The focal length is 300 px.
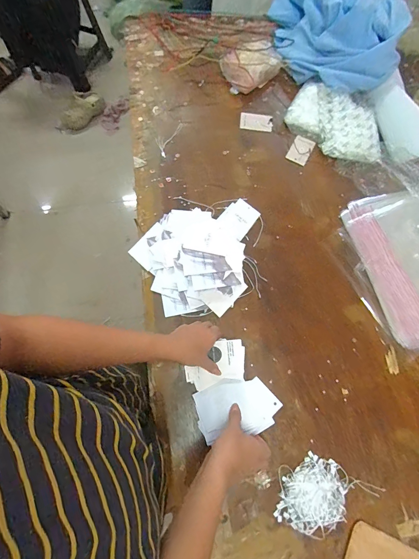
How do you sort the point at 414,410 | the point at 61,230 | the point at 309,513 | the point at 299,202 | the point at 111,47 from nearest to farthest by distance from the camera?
the point at 309,513
the point at 414,410
the point at 299,202
the point at 61,230
the point at 111,47

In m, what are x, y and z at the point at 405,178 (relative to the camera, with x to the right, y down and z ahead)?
(0.397, -0.204, 0.610)

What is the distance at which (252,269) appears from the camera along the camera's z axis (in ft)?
2.14

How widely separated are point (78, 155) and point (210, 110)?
1124 mm

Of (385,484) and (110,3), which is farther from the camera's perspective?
(110,3)

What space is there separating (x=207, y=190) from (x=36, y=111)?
4.468ft

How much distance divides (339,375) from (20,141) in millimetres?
1863

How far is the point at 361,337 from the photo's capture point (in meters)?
0.61

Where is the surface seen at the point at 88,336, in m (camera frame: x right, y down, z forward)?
(-0.160, 0.075, 0.400)

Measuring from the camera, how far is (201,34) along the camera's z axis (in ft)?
2.66

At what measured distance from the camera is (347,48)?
701 millimetres

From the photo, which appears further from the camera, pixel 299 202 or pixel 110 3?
pixel 110 3

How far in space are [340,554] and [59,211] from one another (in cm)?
164.0

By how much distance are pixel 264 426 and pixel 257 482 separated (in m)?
0.10

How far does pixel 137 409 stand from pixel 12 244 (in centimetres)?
136.2

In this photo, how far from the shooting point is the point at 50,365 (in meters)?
0.37

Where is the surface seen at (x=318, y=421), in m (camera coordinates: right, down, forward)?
(0.205, 0.266, 0.564)

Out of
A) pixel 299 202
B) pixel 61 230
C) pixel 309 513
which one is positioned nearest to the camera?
pixel 309 513

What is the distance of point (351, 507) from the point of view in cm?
53.0

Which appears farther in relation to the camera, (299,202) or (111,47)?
(111,47)

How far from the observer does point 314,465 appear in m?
0.54

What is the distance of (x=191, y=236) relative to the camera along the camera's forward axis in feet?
2.09

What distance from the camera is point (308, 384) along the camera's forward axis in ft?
1.91
